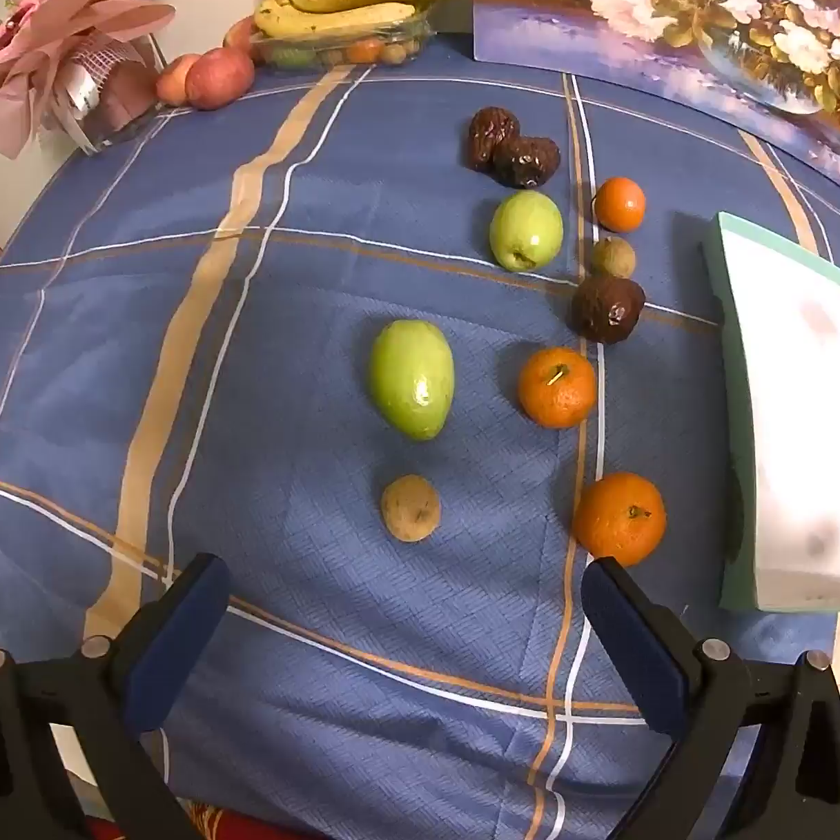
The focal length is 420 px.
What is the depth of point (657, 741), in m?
0.13
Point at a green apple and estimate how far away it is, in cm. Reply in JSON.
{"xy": [412, 371], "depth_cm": 16.7}
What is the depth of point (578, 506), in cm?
16.5
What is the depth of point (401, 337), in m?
0.17
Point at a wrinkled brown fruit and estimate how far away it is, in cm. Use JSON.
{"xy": [492, 125], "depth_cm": 22.3}
